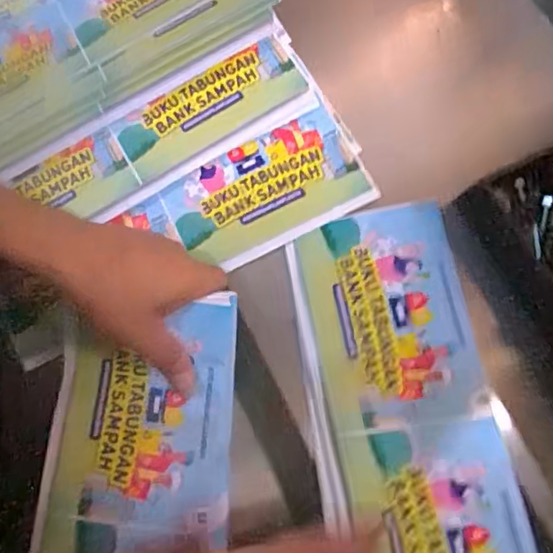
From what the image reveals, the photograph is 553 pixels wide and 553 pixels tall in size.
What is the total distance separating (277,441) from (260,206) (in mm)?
178

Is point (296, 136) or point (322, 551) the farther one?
point (296, 136)

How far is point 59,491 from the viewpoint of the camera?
1.203 feet

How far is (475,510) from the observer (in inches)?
16.18

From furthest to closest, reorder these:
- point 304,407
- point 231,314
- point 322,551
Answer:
1. point 304,407
2. point 231,314
3. point 322,551

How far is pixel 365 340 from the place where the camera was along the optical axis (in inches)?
16.66

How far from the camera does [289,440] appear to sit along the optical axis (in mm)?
431

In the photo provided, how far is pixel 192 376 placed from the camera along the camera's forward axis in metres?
0.381

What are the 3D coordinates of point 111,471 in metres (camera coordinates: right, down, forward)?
(-0.114, 0.132, 0.376)

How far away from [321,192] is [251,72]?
111mm

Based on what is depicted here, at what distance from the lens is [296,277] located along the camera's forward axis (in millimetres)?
430

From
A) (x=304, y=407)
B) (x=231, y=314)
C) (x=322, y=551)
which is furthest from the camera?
(x=304, y=407)

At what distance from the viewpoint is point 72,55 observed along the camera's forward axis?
0.398 metres

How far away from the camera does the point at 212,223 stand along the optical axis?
16.88 inches

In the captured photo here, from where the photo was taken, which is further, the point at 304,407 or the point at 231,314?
the point at 304,407

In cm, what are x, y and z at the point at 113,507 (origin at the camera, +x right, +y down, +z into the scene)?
(-11.1, 15.4, 37.2)

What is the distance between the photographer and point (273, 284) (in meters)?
0.430

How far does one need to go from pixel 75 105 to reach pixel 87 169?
5.1cm

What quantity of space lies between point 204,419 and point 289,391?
73 millimetres

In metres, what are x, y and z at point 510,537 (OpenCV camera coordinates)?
(0.147, 0.166, 0.411)

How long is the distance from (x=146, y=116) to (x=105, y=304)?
157 mm

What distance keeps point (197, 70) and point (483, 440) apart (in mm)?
334
